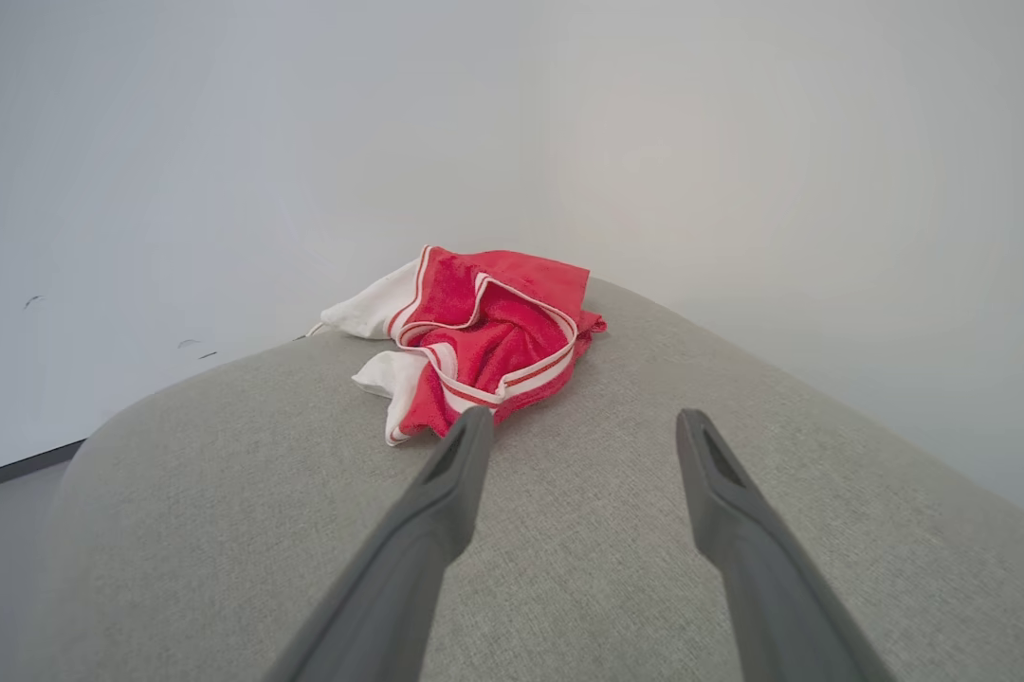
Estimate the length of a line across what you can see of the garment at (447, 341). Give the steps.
True span ≈ 20.3 cm
Edges: (362, 387), (583, 270)
Apparent span = √((583 - 362)² + (387 - 270)²) = 250 px
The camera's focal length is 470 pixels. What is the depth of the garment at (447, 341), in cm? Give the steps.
Distance from the camera = focal length · true span / apparent span = 470 · 20.3 / 250 = 38.2 cm
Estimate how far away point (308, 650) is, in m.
0.056
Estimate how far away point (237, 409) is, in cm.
35.0
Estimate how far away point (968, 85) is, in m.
0.373
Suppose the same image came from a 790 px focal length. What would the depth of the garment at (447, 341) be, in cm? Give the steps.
Distance from the camera = focal length · true span / apparent span = 790 · 20.3 / 250 = 64.1 cm
